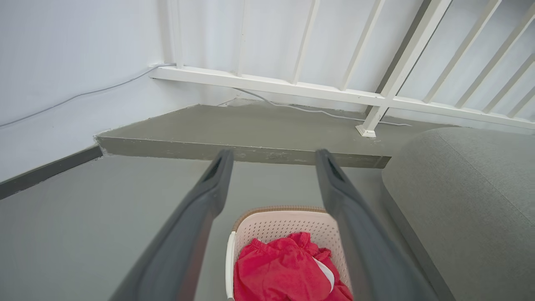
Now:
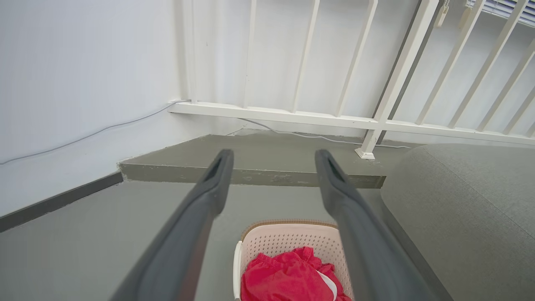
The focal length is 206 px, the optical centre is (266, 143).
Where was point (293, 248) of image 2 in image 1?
[289, 233]
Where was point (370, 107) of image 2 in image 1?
[376, 80]
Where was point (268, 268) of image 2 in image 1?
[263, 256]
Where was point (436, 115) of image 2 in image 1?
[443, 92]
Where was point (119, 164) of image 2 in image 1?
[96, 138]
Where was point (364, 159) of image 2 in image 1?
[365, 137]
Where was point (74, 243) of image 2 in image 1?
[49, 227]
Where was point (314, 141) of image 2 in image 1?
[314, 115]
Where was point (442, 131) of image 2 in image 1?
[448, 111]
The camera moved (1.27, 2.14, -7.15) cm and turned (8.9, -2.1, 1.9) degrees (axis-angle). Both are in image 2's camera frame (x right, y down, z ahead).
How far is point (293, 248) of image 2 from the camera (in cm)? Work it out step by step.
Same point in image 1: (289, 233)
Lens distortion: small
Corrected for the turn = (289, 233) rotated by (-8.9, 2.1, -1.9) degrees = (303, 274)
Disparity in y = 274 - 248 = 26 px
Pixels from centre = 274 - 143 = 131 px
Depth = (focal length · move down - pixels from centre · move ahead) / disparity = (206 · 2.14 - 131 · (-7.15)) / 26 = (440.84 - (-936.65)) / 26 = 1377.49 / 26 = 53.0 cm
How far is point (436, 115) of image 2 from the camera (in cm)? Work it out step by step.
Same point in image 1: (443, 92)
Lens distortion: too large to triangulate
Estimated depth ≈ 96.5 cm
